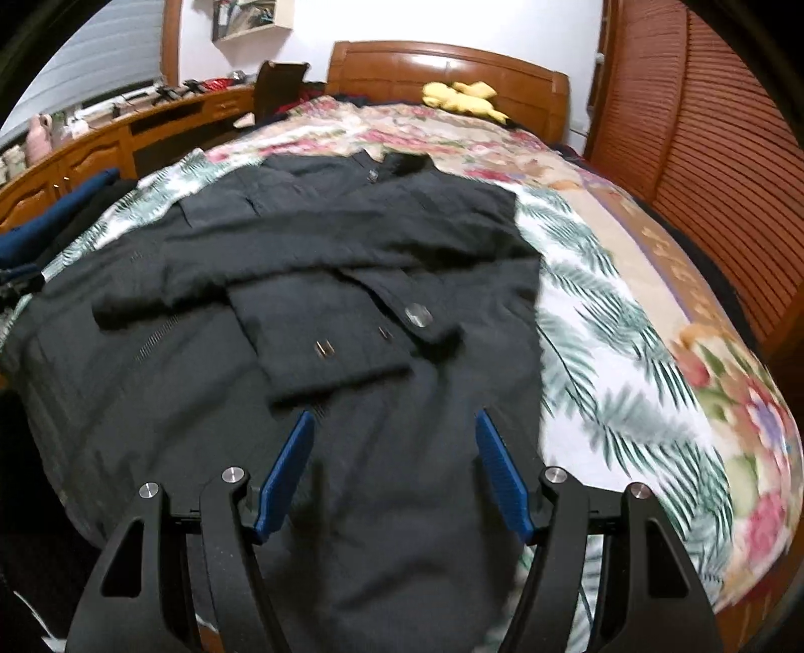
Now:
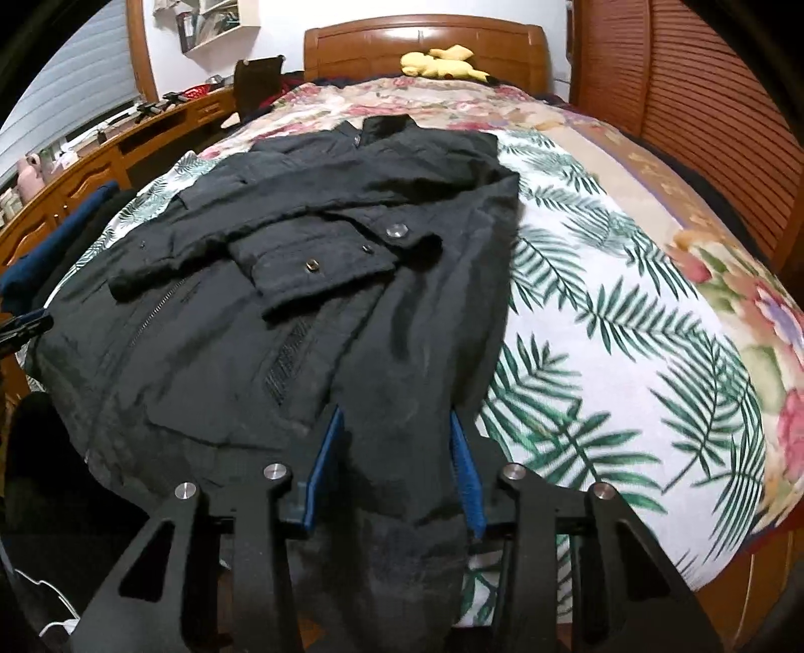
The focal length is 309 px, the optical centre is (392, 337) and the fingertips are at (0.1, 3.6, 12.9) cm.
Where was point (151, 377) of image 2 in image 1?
[138, 443]
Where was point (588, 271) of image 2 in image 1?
[598, 374]
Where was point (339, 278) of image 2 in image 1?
[356, 370]
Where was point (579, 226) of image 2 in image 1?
[592, 314]
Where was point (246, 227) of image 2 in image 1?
[251, 274]
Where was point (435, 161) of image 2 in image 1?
[459, 225]
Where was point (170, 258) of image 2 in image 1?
[162, 293]
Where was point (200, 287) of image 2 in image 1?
[194, 336]
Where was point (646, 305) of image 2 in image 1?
[648, 415]
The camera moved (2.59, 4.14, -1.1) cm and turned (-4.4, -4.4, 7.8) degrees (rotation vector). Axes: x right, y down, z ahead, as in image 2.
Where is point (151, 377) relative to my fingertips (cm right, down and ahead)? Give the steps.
In image 1: (138, 443)
Lens distortion: too large to triangulate
Depth ≈ 14.7 cm
Right of the camera ≈ -15.0 cm
Down from the camera ≈ 2.5 cm
From the fingertips = (right, down, depth) - fingertips = (-15.0, 2.5, 14.7) - (0.1, 3.6, 12.9) = (-15.1, -1.1, 1.8) cm
Between the fingers? no
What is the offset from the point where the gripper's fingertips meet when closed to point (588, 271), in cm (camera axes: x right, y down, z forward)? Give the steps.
In image 1: (598, 374)
Lens distortion: too large to triangulate
Depth ≈ 20.0 cm
Right of the camera ≈ 15.1 cm
Down from the camera ≈ -5.1 cm
From the fingertips = (right, down, depth) - fingertips = (15.1, -5.1, 20.0) - (0.1, 3.6, 12.9) = (15.0, -8.7, 7.1) cm
Between the fingers? no
